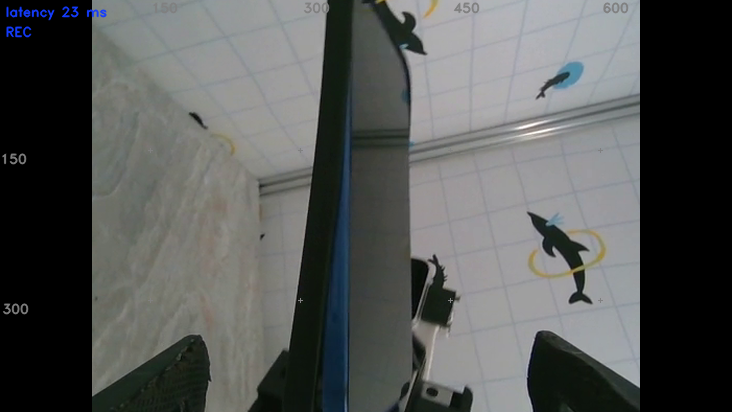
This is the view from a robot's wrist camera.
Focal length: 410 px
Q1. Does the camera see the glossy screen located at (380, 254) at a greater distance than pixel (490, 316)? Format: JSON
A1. {"answer": false}

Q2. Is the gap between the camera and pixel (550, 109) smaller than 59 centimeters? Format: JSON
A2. {"answer": false}

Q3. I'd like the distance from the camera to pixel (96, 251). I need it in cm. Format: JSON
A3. {"answer_cm": 40.2}

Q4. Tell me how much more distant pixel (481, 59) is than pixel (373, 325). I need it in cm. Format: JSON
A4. {"answer_cm": 50.9}

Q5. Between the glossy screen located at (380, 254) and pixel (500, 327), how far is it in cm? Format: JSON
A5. {"answer_cm": 65.0}

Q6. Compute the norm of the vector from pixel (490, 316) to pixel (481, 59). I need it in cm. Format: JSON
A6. {"answer_cm": 43.6}

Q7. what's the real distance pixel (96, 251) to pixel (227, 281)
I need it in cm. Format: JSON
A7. {"answer_cm": 25.4}

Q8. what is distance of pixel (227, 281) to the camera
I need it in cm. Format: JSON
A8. {"answer_cm": 64.0}

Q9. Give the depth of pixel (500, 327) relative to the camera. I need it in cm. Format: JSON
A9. {"answer_cm": 71.8}

